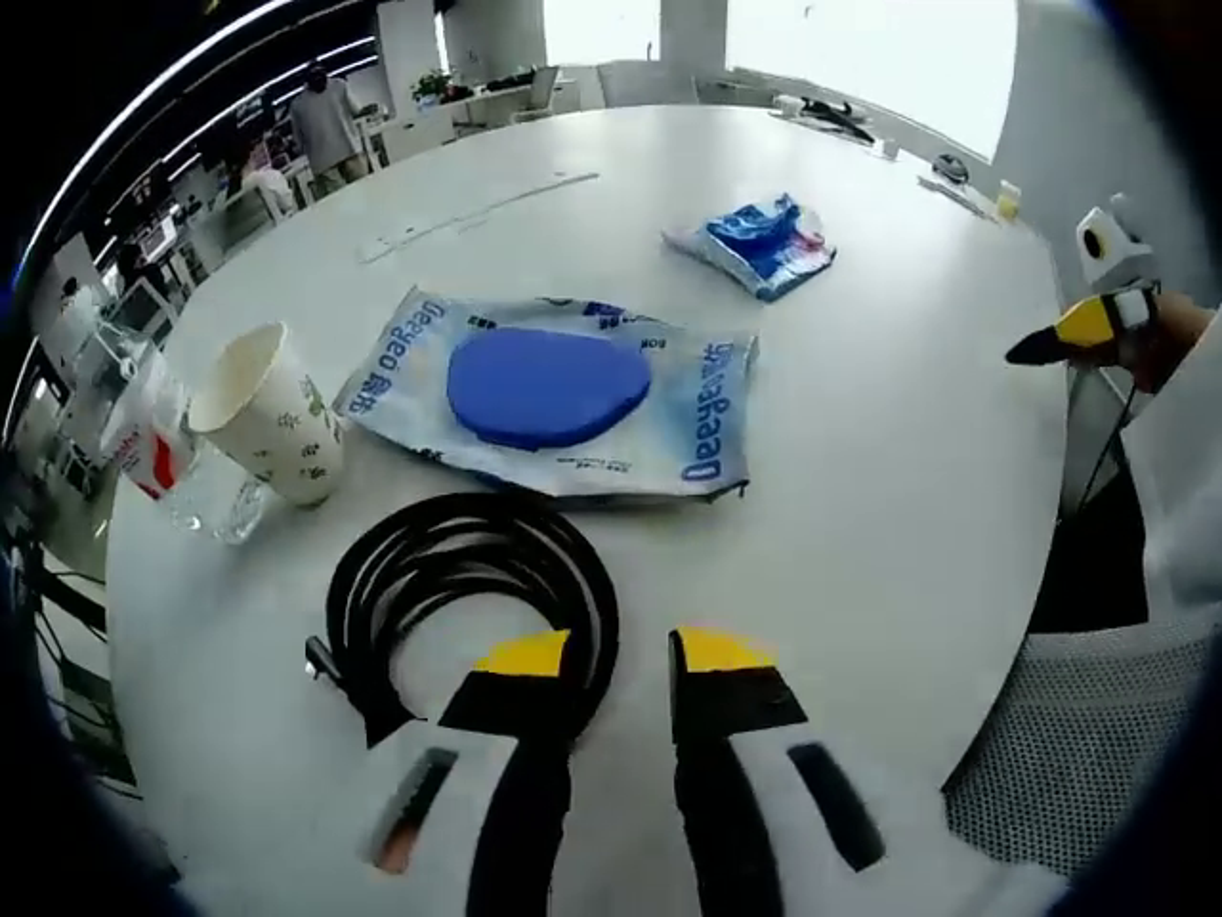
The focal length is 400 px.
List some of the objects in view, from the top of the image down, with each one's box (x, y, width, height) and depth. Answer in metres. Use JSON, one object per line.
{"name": "wet wipes package", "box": [663, 195, 173, 107], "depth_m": 0.275}
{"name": "wet wipes package", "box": [334, 288, 422, 211], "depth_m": 0.167}
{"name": "coiled black cable", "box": [306, 493, 313, 254], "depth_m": 0.146}

